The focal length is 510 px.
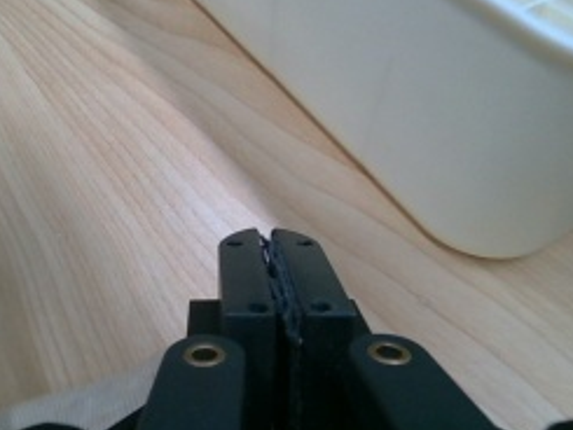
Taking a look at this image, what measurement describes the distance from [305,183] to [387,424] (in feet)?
0.427

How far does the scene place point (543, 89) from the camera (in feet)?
0.384

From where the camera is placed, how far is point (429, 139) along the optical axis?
150mm

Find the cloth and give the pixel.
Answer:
(64, 414)

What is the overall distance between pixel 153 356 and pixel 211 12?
0.162m

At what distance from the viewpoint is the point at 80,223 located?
159mm

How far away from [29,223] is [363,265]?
10.8cm

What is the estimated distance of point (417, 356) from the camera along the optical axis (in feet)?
0.219

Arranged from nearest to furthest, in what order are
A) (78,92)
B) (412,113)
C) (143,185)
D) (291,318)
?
1. (291,318)
2. (412,113)
3. (143,185)
4. (78,92)

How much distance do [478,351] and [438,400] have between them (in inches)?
3.93

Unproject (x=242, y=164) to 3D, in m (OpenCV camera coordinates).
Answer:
(-0.016, -0.018, 0.183)

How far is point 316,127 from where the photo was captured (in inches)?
7.86

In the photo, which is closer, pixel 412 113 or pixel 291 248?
pixel 291 248

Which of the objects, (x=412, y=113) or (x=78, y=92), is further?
(x=78, y=92)

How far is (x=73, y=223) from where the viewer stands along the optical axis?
158 mm

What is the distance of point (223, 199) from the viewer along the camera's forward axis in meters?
0.173

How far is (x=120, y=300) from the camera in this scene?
14.4 cm

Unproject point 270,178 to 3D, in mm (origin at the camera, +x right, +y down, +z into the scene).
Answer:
(-6, -13, 181)
